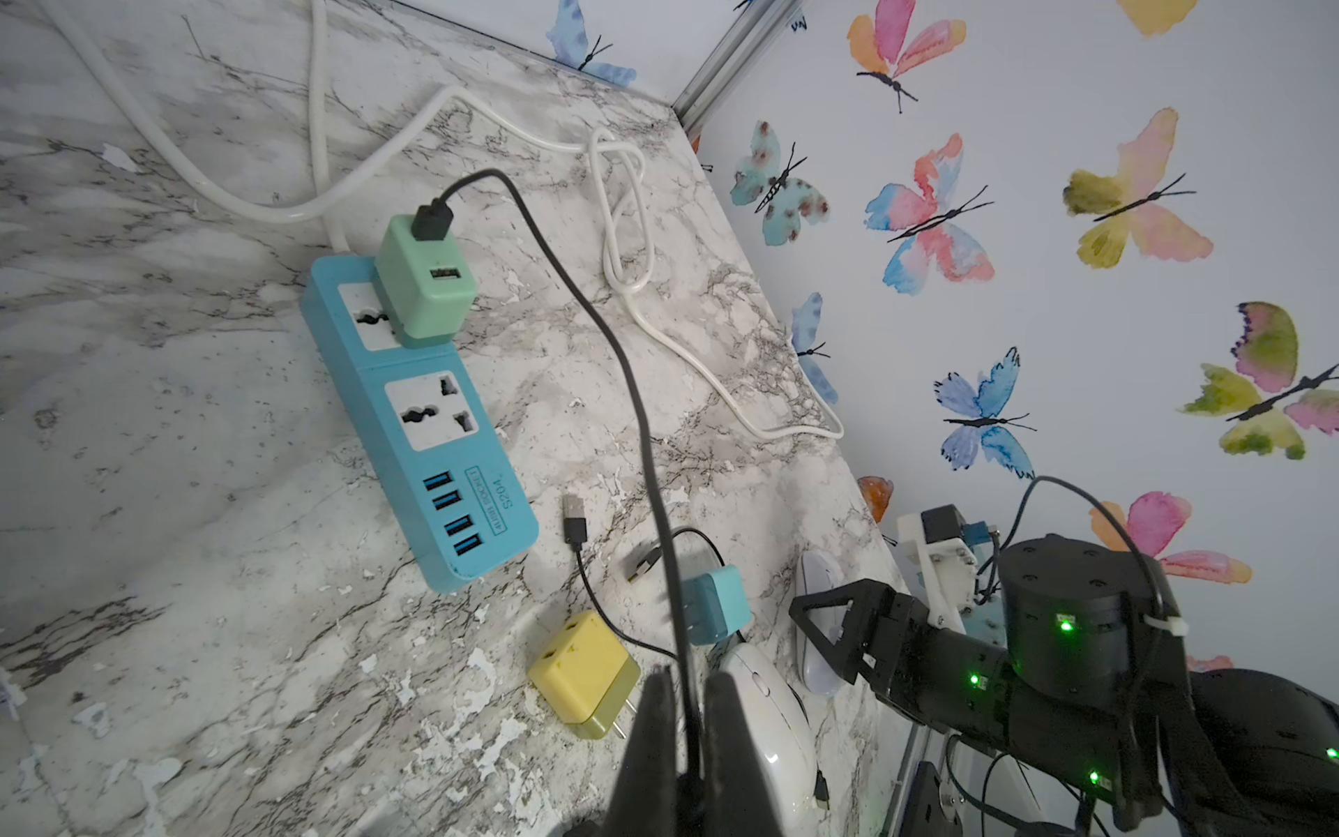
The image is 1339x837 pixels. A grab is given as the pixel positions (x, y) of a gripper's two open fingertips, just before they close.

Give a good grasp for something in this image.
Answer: [[517, 746], [627, 620]]

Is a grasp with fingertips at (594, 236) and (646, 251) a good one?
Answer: Yes

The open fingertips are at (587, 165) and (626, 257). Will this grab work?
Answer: No

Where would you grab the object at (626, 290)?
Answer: [[580, 202], [637, 223]]

